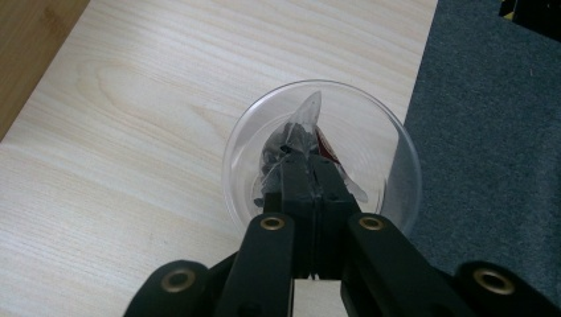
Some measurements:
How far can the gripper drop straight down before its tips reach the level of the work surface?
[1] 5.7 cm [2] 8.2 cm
[2] 8.2 cm

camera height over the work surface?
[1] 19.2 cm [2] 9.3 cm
[1] 19.2 cm

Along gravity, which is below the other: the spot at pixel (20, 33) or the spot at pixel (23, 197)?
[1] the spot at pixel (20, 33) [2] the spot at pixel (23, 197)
[2] the spot at pixel (23, 197)

